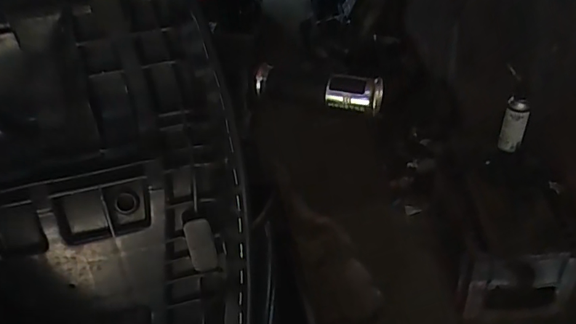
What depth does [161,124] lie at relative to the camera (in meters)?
0.41

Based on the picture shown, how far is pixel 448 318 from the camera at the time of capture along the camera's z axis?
4.351 feet

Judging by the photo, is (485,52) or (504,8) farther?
(485,52)

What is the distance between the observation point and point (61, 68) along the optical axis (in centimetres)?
38.7

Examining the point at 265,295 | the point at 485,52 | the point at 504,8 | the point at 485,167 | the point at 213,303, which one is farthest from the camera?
the point at 485,52

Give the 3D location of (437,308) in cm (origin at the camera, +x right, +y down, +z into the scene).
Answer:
(41.5, 40.9, 135.3)

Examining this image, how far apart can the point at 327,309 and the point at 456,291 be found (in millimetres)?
358

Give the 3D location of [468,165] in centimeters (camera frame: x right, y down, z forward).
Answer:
(47.5, 0.9, 127.8)

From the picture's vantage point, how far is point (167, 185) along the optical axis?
39.4 centimetres

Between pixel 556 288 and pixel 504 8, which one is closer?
pixel 556 288

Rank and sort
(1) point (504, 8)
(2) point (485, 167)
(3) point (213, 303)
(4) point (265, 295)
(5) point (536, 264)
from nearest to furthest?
(3) point (213, 303) < (4) point (265, 295) < (5) point (536, 264) < (2) point (485, 167) < (1) point (504, 8)

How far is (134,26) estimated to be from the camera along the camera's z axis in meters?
0.39

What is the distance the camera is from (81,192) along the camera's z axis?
0.38 metres

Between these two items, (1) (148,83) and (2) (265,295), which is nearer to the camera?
(1) (148,83)

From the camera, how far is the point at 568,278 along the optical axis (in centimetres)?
117.9

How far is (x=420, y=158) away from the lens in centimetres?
175.9

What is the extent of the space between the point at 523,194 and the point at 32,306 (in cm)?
114.0

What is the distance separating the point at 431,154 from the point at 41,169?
153.1 cm

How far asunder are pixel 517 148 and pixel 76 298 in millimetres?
1193

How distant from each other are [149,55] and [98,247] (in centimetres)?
16.3

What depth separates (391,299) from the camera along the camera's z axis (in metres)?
1.41

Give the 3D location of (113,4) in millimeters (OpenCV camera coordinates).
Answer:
(-139, -126, 388)

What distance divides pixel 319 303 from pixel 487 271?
0.47m
